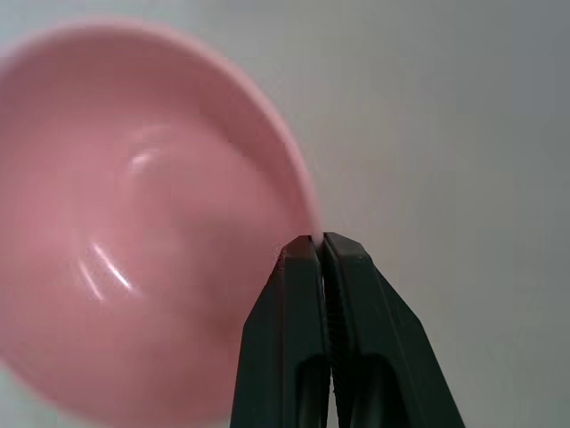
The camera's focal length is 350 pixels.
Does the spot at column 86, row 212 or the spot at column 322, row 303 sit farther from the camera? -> the spot at column 86, row 212
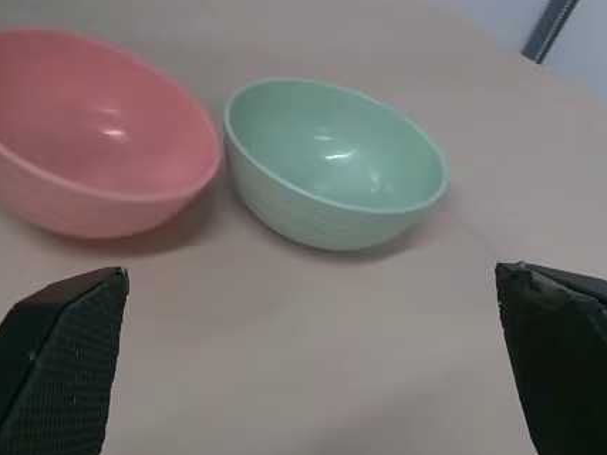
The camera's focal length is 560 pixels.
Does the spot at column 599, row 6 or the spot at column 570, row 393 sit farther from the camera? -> the spot at column 599, row 6
